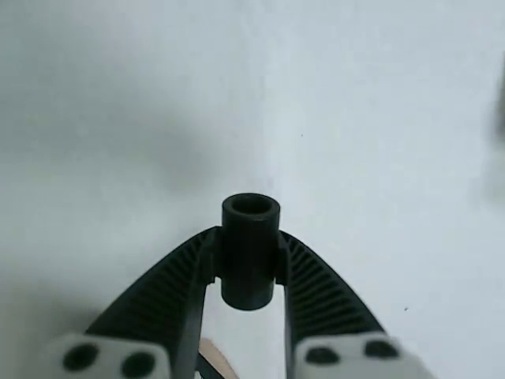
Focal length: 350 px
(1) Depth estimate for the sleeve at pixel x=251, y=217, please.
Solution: Around 0.119 meters
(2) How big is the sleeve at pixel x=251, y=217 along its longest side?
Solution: Around 0.043 meters
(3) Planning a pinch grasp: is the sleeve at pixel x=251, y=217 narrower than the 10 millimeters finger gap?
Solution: No
